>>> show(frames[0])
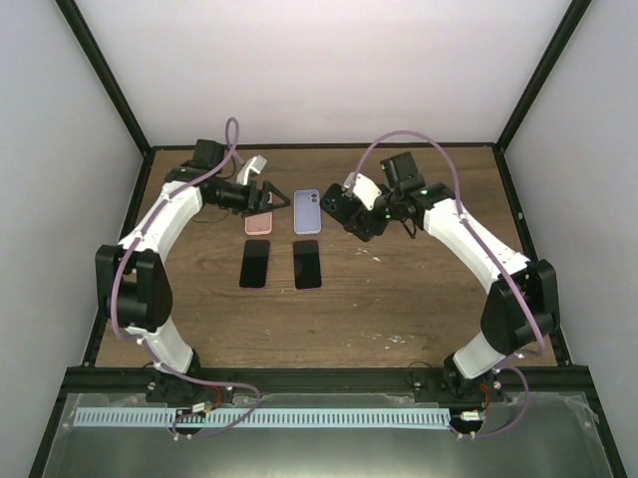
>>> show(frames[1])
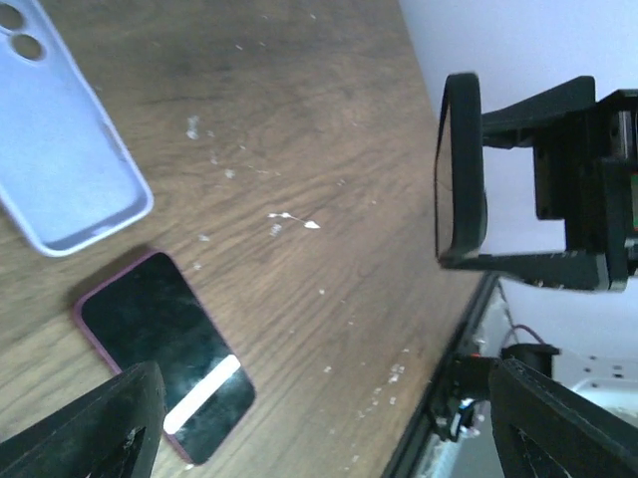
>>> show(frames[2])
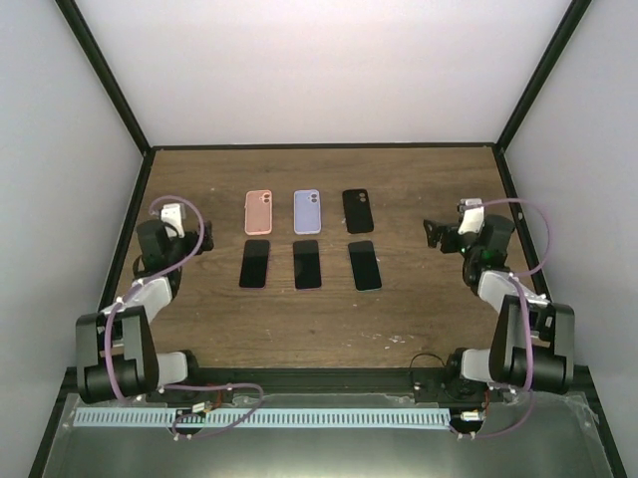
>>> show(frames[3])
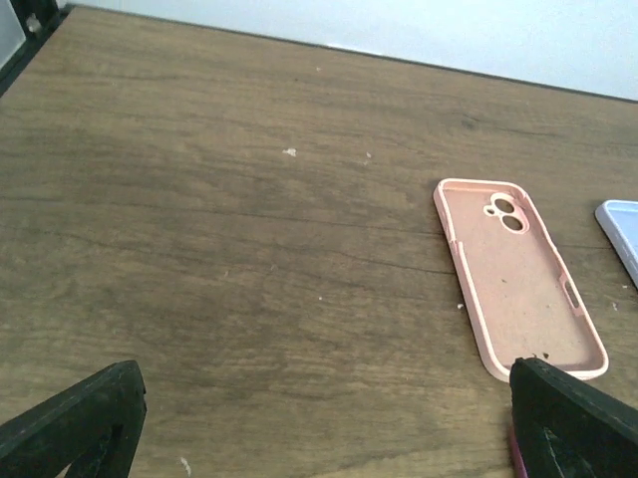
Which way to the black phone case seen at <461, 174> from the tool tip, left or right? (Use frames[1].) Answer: Right.
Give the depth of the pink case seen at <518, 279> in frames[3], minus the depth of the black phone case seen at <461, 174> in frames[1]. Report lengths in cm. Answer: 8.9 cm.
